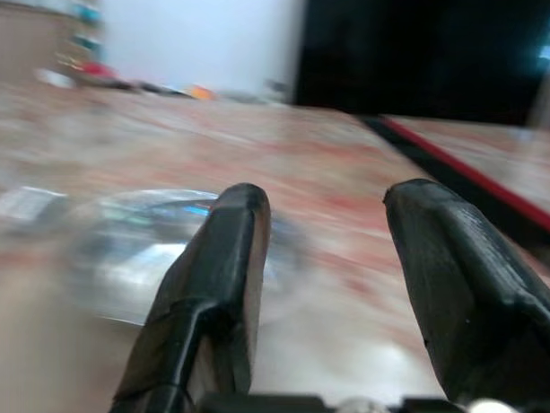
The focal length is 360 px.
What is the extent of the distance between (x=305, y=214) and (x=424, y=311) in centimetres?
32.1

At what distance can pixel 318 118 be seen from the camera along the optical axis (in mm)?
982

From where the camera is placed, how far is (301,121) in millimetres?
894

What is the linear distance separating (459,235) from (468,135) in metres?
1.192

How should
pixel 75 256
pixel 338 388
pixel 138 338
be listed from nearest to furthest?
pixel 138 338
pixel 338 388
pixel 75 256

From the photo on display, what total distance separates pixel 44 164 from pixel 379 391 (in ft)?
1.478

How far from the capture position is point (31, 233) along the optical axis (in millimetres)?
257

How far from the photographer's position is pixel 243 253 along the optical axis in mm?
64

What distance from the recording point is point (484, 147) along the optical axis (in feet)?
3.094

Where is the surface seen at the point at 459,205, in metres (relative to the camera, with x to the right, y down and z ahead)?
(0.038, 0.000, 0.073)

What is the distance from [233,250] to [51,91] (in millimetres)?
1060

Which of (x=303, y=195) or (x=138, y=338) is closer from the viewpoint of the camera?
(x=138, y=338)

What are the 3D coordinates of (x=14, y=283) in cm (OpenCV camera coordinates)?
(-16.4, 4.8, 22.7)

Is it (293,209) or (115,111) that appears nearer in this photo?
(293,209)

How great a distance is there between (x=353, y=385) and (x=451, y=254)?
0.512 ft

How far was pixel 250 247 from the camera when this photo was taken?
0.221 ft

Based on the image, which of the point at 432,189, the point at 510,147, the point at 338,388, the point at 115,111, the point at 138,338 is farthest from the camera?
the point at 510,147

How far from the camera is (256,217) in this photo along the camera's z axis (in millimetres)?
77

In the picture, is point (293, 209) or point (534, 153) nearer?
point (293, 209)

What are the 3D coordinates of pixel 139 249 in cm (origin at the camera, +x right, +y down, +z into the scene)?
(-9.5, 3.0, 25.3)

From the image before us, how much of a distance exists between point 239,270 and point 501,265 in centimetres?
4.4

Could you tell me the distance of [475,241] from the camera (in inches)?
2.50

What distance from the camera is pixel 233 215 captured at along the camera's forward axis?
7.3cm
